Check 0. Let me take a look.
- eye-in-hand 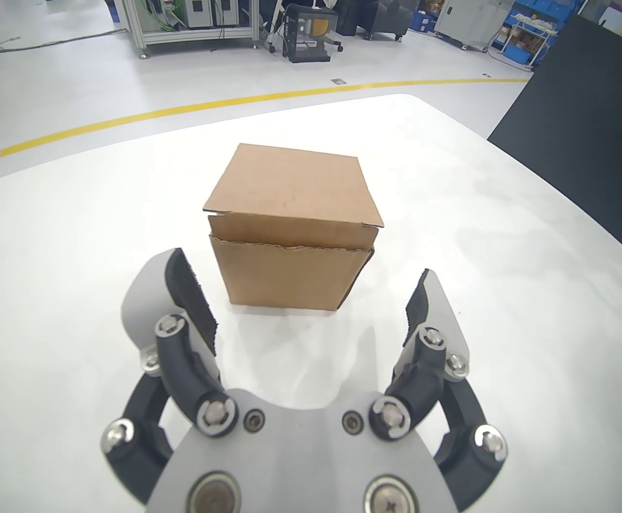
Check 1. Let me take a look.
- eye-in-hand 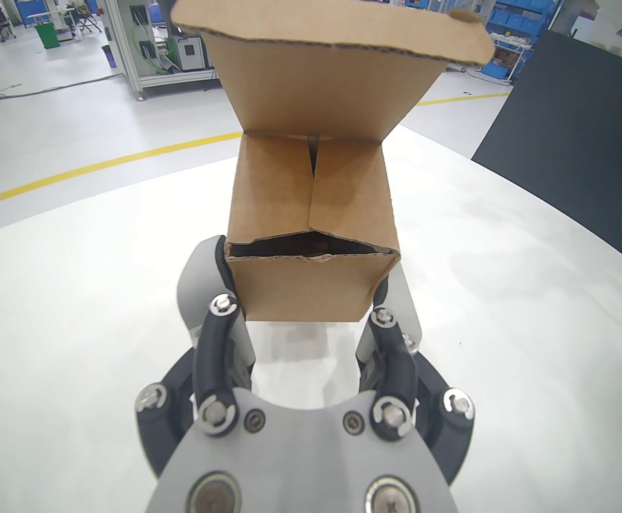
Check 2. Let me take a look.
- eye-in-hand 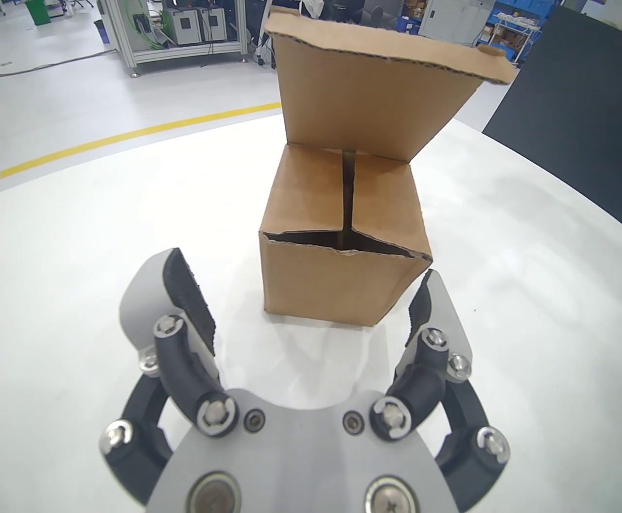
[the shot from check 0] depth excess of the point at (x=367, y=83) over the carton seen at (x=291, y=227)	207.8 cm
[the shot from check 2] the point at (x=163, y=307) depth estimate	8.2 cm
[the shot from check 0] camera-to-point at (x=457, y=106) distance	218.8 cm
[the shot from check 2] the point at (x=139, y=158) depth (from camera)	26.6 cm
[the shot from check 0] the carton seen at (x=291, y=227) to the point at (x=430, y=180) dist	26.6 cm
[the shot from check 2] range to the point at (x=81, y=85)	187.2 cm
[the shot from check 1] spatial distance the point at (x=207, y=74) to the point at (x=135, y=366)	302.1 cm
